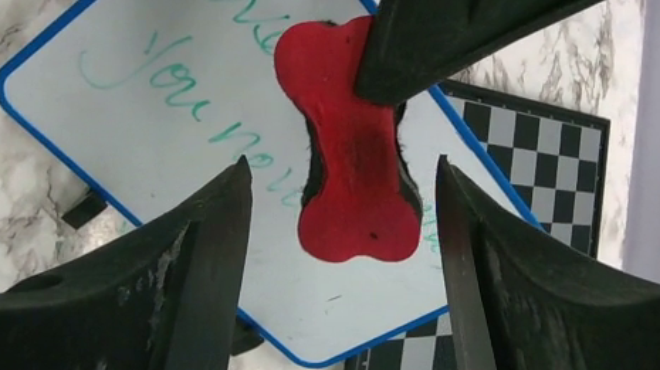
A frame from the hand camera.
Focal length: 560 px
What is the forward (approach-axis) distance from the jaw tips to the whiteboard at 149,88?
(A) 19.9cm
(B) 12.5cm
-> B
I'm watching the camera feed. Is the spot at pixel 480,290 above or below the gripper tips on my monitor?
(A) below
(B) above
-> A
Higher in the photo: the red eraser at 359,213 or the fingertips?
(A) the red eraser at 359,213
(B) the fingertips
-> B
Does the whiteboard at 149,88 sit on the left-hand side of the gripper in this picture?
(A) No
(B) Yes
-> B
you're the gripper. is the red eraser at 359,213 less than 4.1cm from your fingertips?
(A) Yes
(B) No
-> A
